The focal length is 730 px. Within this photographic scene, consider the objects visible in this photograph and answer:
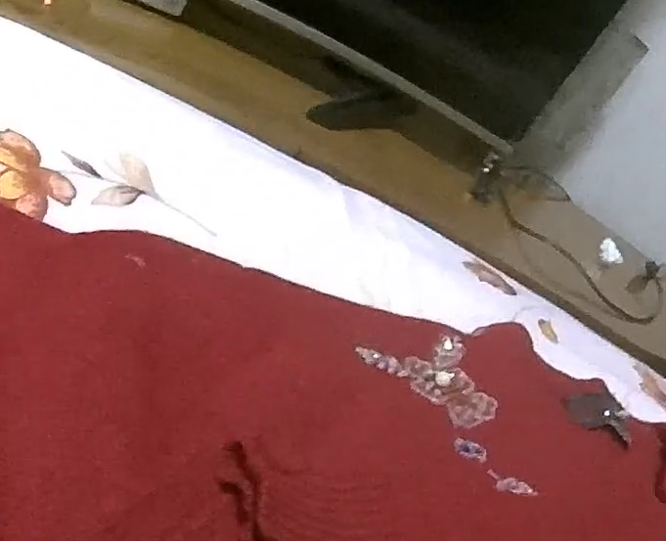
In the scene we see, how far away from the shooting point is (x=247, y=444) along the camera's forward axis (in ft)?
0.589

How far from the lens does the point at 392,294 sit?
0.298 m

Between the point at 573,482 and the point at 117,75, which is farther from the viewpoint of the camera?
the point at 117,75

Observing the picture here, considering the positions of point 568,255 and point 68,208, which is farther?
point 568,255

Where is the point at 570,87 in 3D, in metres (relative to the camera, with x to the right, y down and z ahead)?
(0.302, -0.247, 0.904)

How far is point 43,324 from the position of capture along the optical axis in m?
0.170

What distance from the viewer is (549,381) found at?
12.52 inches

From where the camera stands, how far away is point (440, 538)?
19.0 cm

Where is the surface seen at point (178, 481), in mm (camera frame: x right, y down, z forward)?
(-34, 46, 156)

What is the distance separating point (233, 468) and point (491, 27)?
69.9cm

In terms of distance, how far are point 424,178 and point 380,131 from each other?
0.269ft

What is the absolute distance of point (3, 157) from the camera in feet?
0.745

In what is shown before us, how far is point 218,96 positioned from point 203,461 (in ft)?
1.778

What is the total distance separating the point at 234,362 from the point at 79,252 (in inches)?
2.12

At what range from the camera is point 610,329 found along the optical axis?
0.757 meters

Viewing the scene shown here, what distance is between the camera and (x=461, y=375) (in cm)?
27.4

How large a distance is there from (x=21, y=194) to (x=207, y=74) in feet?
1.657

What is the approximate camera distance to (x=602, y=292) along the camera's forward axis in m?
0.833

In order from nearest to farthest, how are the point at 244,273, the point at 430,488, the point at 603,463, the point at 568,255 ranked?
the point at 430,488 < the point at 244,273 < the point at 603,463 < the point at 568,255

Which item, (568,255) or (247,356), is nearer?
(247,356)

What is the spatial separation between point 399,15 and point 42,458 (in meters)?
0.704

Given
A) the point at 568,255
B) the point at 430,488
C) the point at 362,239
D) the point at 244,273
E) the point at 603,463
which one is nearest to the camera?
the point at 430,488

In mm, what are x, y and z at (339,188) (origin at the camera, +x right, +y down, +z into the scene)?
(3, -41, 364)
